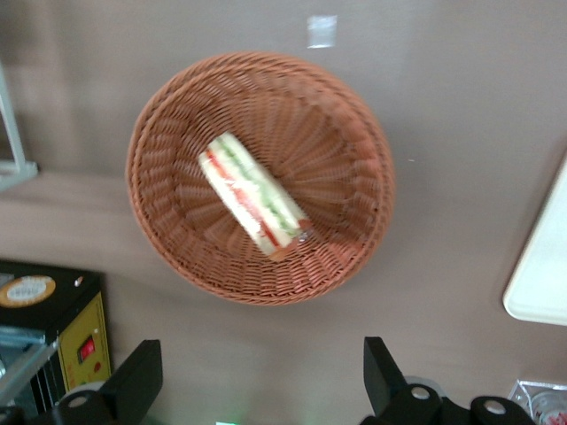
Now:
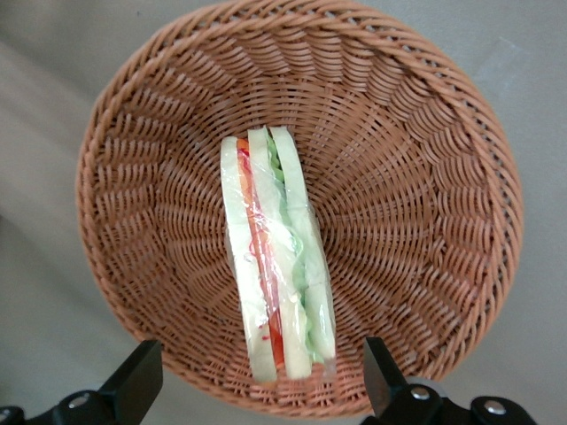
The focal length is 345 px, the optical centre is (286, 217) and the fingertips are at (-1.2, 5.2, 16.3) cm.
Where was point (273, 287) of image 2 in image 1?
[255, 211]
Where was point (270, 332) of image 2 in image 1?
[264, 232]
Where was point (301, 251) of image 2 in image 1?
[262, 188]
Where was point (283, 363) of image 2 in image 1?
[276, 242]
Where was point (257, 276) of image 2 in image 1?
[245, 210]
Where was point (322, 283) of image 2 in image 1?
[279, 197]
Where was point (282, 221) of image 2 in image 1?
[246, 179]
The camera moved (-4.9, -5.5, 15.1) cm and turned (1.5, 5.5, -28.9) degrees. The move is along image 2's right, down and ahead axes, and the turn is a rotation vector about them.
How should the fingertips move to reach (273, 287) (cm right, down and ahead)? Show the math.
Same point in image 1: (255, 211)
Lens distortion: small
Corrected for the turn = (255, 211) rotated by (-1.5, -5.5, 28.9) degrees = (227, 197)
Parallax in y = 197 - 287 = -90 px
Pixels from centre = 197 - 217 = -20 px
Depth = (focal length * move down - pixels from centre * move ahead) / parallax = (345 * (-5.5) - (-20) * 15.1) / (-90) = (-1897.5 - (-302)) / (-90) = -1595.5 / (-90) = 17.7 cm
Right of the camera = (x - centre x) * depth / focal length = (273 - 286) * 17.7 / 345 = -0.7 cm
Down from the camera = (y - centre y) * depth / focal length = (287 - 217) * 17.7 / 345 = 3.6 cm
Offset = (right, down, depth) - fingertips = (-0.7, 3.6, 17.7) - (-1.2, 5.2, 16.3) = (0.5, -1.6, 1.4) cm
Would closing now pinch that exact spot? no
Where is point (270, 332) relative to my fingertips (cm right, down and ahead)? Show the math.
Same point in image 1: (264, 232)
Lens distortion: small
Corrected for the turn = (264, 232) rotated by (-1.5, -5.5, 28.9) degrees = (225, 220)
Parallax in y = 220 - 332 = -112 px
Pixels from centre = 220 - 217 = 3 px
Depth = (focal length * move down - pixels from centre * move ahead) / parallax = (345 * (-5.5) - 3 * 15.1) / (-112) = (-1897.5 - 45.3) / (-112) = -1942.8 / (-112) = 17.3 cm
Right of the camera = (x - centre x) * depth / focal length = (270 - 286) * 17.3 / 345 = -0.8 cm
Down from the camera = (y - centre y) * depth / focal length = (332 - 217) * 17.3 / 345 = 5.8 cm
Offset = (right, down, depth) - fingertips = (-0.8, 5.8, 17.3) - (-1.2, 5.2, 16.3) = (0.4, 0.6, 1.0) cm
Would closing now pinch that exact spot? maybe
